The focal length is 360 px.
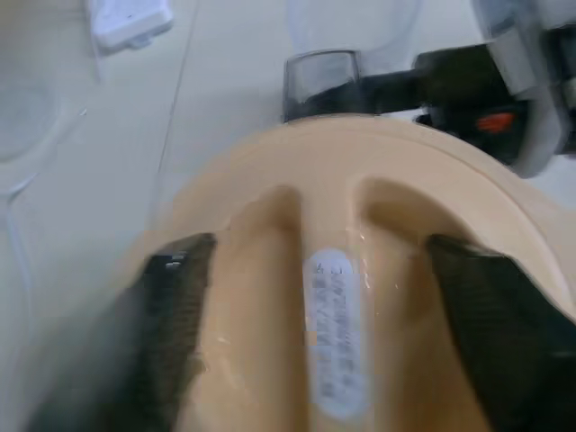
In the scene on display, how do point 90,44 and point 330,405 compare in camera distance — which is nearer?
point 330,405

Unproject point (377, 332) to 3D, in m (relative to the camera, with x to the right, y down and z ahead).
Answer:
(0.023, 0.030, 0.092)

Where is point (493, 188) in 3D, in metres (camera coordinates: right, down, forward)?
(0.061, -0.008, 0.104)

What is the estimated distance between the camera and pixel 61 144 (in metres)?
0.366

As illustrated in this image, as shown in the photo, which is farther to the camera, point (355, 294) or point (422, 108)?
point (422, 108)

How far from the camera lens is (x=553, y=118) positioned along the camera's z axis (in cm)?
13.1

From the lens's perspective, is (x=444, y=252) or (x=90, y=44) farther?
(x=90, y=44)

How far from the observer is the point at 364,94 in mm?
180

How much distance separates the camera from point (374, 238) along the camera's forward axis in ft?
0.342

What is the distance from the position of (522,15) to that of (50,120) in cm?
42.6

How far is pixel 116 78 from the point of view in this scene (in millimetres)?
392

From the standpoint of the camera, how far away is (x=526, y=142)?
0.466 feet

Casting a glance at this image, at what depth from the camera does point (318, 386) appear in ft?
0.247

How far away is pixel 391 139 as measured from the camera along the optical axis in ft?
0.363

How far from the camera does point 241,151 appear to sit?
0.114 m

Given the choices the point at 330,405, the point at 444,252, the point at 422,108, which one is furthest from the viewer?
the point at 422,108

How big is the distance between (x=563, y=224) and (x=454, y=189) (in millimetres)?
32

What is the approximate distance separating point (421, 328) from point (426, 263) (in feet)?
0.063

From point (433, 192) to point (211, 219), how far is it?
2.53 inches

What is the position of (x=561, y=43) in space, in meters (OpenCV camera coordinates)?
(0.092, -0.058, 0.118)

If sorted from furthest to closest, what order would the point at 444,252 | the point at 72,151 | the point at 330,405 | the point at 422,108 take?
the point at 72,151, the point at 422,108, the point at 444,252, the point at 330,405

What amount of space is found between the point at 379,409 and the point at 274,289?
0.135 ft
